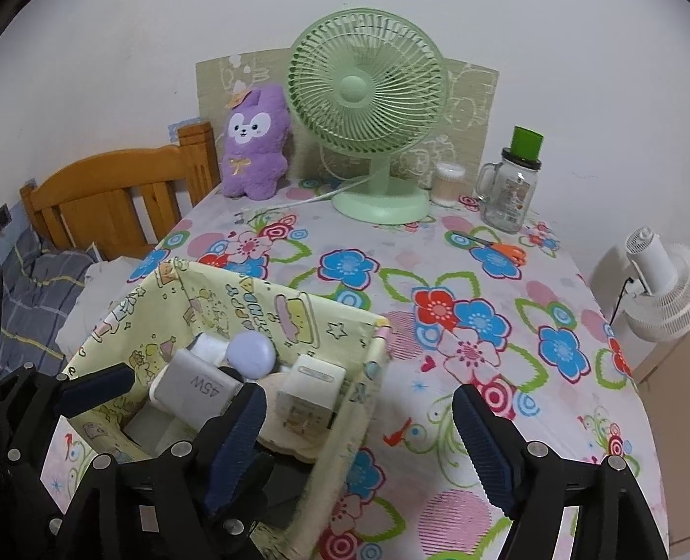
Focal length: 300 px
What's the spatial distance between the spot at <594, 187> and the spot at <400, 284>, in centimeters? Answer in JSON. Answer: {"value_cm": 57.8}
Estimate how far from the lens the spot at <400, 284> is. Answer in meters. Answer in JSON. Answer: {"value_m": 0.356}
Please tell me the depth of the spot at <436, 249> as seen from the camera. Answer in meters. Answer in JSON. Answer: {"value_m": 0.417}
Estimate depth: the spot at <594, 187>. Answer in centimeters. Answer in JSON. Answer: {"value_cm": 49.7}
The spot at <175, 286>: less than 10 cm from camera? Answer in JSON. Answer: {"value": false}
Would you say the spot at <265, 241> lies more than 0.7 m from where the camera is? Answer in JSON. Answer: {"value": false}
